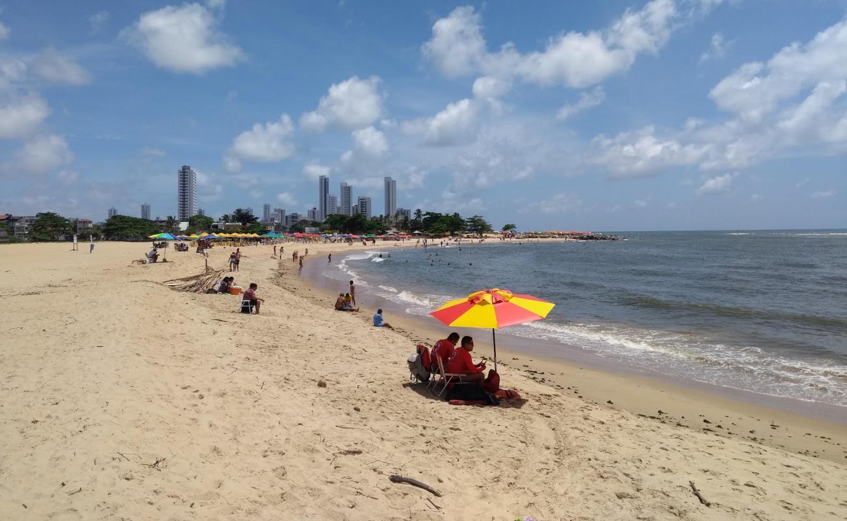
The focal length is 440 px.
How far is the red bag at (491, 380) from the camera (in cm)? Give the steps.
Edges: (491, 369), (491, 394)
True size ≈ 38.1 cm
Size in the image = 394 − 369 = 25 px
Distance from the camera = focal length × true size / size in the image = 440 × 38.1 / 25 = 670.6 cm
